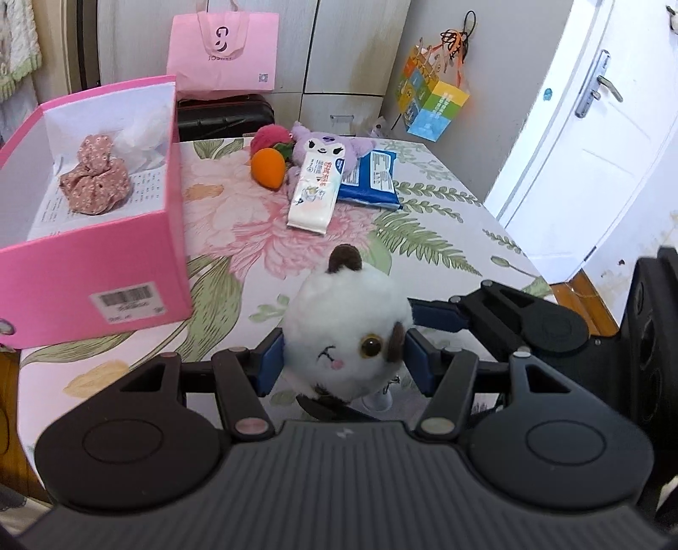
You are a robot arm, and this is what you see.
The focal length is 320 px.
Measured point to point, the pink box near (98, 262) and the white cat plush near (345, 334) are 14.5 cm apart.
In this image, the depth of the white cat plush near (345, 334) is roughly 13.5 cm.
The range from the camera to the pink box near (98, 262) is 14.2 cm.
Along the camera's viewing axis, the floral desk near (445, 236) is 35.8 cm out.
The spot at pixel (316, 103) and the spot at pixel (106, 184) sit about 94.9 cm from each other.
